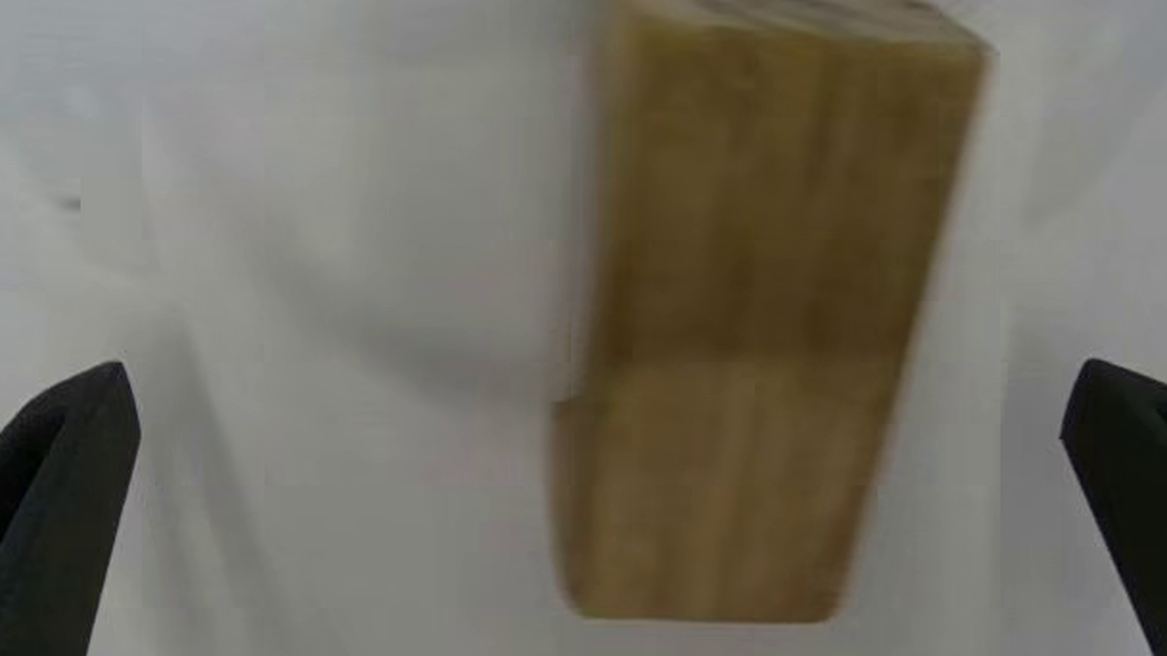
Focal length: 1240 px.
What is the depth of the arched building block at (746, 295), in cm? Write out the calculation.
Real size ≈ 2.9 cm
Edges: (595, 283), (920, 310)
Size in the image = sqrt((920 - 595)^2 + (310 - 283)^2) = 326 px
Depth = focal length * real size / size in the image = 1240 * 2.9 / 326 = 11.0 cm
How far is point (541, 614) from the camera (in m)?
0.17
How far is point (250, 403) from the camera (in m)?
0.15
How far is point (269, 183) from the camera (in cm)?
13.4
